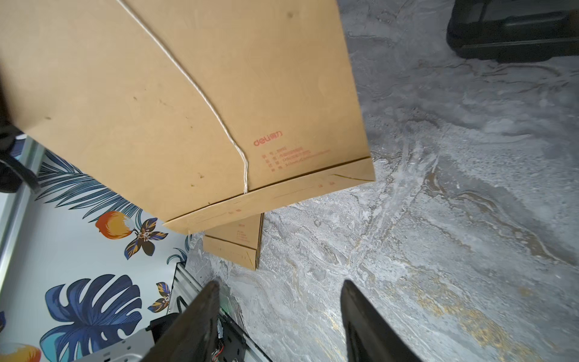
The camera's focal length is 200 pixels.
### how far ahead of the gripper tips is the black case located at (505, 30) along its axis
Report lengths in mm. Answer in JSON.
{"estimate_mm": 181}

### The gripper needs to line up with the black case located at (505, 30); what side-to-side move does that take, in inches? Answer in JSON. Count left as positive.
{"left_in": -8.8}

